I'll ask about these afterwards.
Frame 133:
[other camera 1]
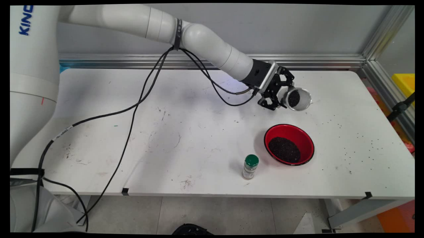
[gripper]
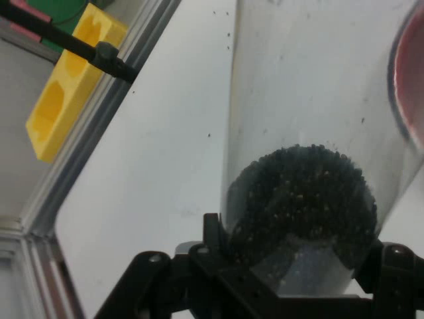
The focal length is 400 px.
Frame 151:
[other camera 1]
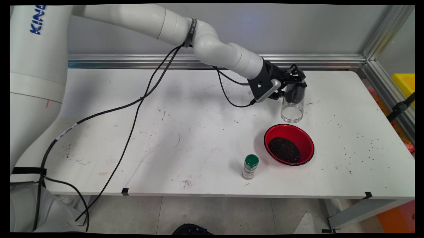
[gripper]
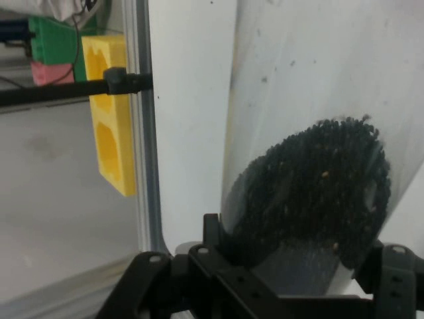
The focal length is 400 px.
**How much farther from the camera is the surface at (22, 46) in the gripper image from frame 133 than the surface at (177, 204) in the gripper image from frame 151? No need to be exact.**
1597mm

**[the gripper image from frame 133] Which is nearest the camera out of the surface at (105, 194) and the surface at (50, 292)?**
the surface at (105, 194)

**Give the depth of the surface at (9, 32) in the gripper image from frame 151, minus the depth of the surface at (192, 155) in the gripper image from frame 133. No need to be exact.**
2149mm

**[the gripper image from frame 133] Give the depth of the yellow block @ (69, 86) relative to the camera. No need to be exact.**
765mm

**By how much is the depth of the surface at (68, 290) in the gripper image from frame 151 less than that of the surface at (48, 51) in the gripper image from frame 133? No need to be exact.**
1487mm

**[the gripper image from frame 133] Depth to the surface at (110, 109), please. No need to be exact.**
719mm

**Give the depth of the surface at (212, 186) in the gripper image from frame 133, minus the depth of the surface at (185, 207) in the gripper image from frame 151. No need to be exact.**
-155mm

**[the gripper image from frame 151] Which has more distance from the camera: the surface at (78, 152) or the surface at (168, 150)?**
the surface at (78, 152)

